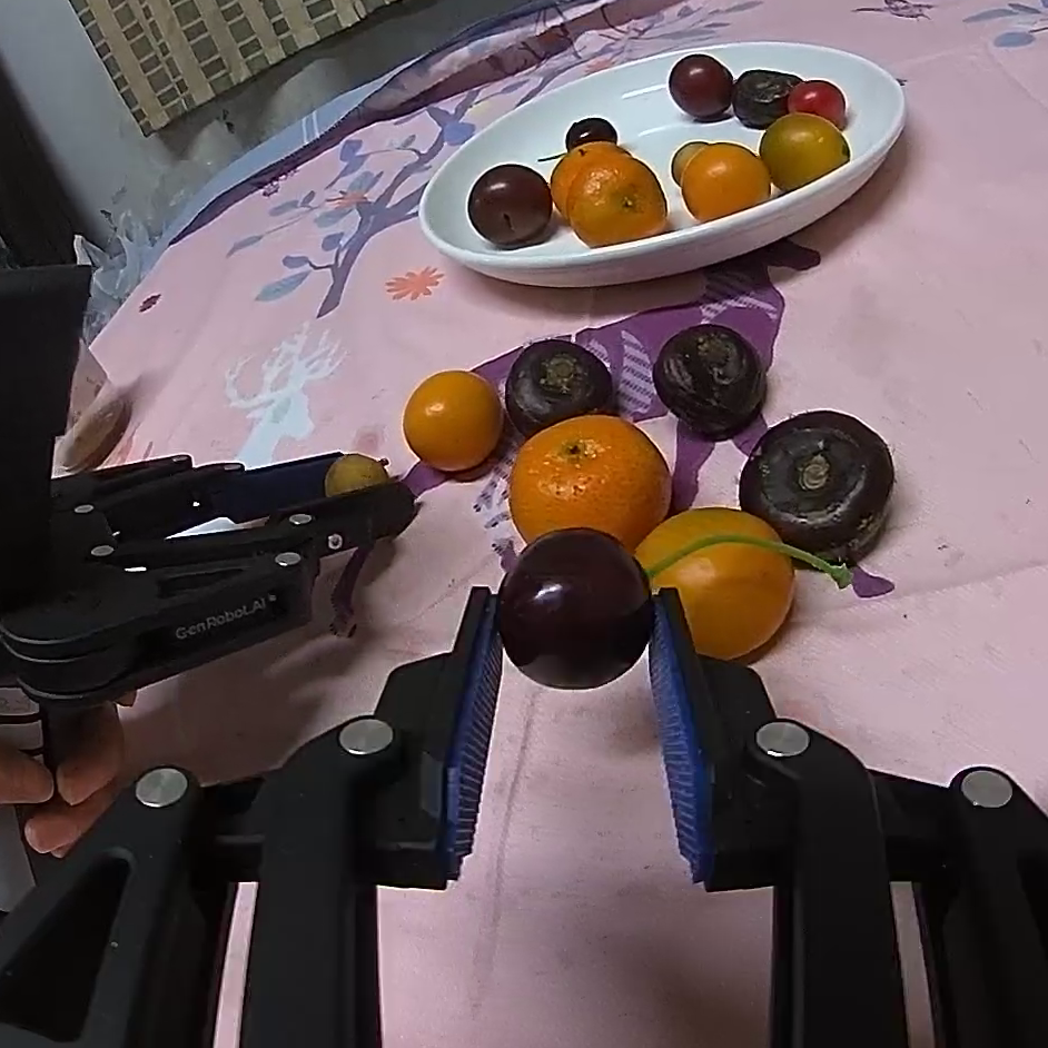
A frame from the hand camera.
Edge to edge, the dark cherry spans 0.027 m.
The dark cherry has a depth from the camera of 0.113 m.
